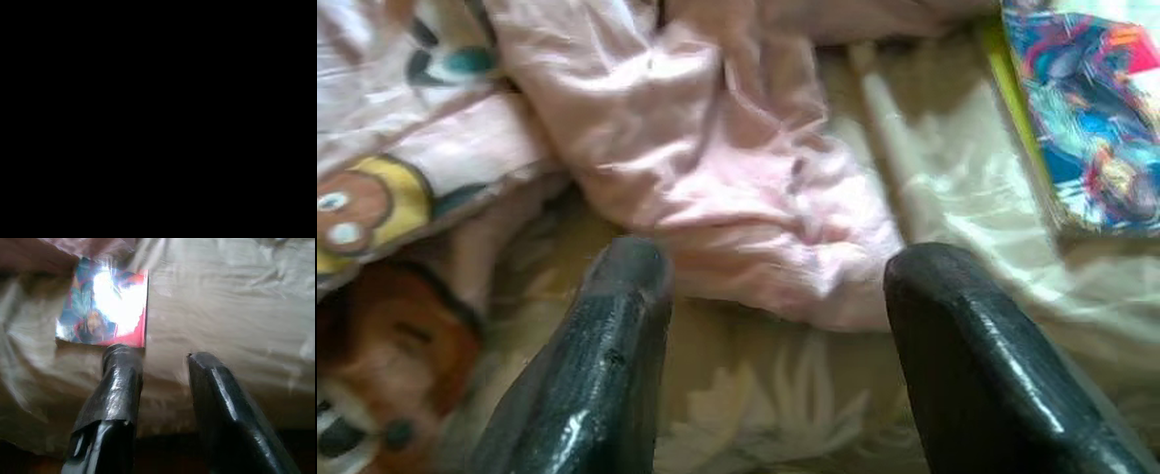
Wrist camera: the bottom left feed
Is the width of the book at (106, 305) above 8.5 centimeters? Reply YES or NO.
YES
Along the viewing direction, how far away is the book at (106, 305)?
The book at (106, 305) sits about 38.3 centimeters away.
